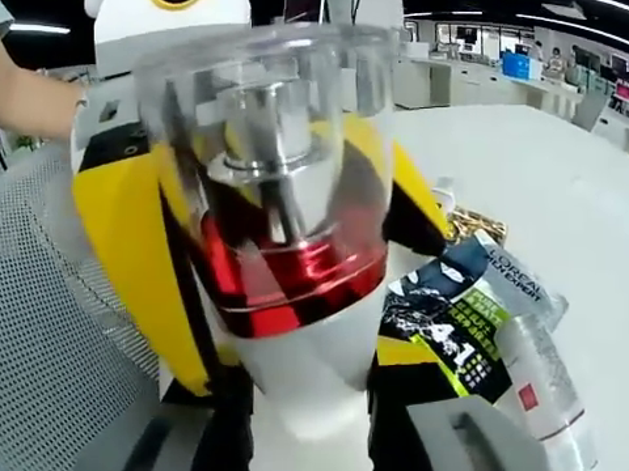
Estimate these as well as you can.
In three-dimensional space, how far apart are the surface at (117, 58) and the surface at (115, 68)? Tell me briefly.
It's about 5 millimeters.
Quick one: the surface at (481, 83) nearer the lens than the surface at (117, 58)? Yes or no?
No
Please determine how far apart the surface at (481, 83) and the surface at (477, 263) are. Tell me briefly.
Around 2787 millimeters.
What's the depth to the surface at (139, 42)? Tell me briefly.
It's 77 millimeters away.
I want to know how far the surface at (115, 68) is from the camera. Tell me briefly.
Depth: 79 millimeters.
